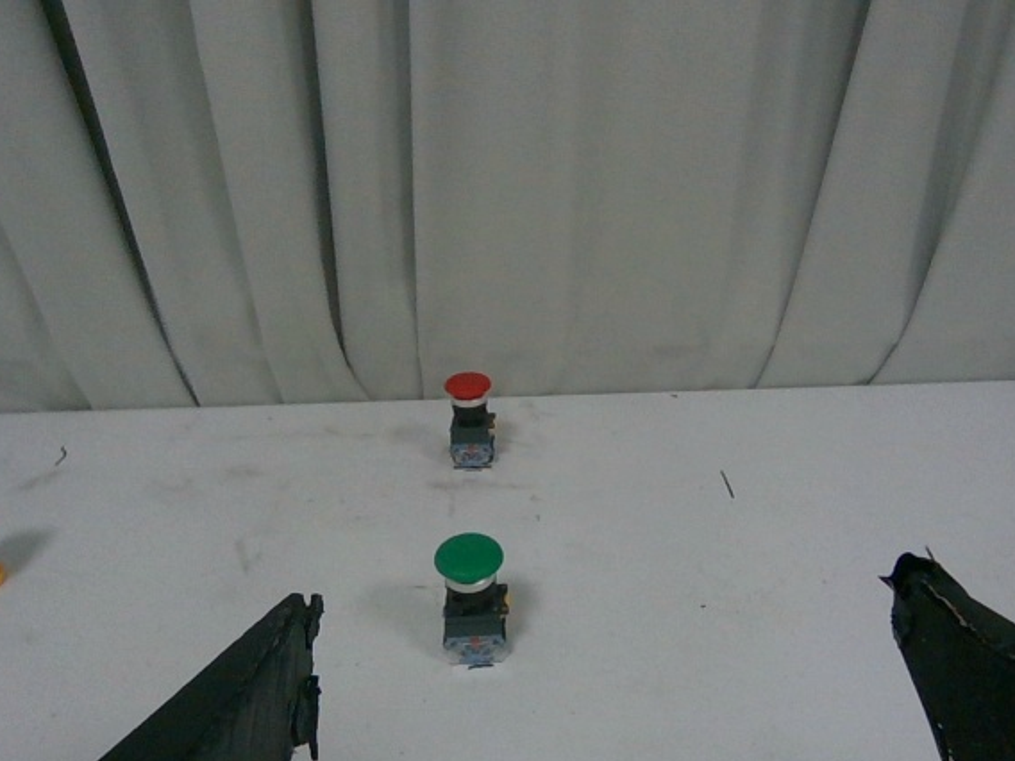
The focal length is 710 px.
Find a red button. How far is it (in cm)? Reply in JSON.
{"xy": [469, 384], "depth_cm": 57.6}
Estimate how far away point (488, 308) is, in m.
0.64
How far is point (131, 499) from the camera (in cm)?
57.6
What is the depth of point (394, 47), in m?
0.52
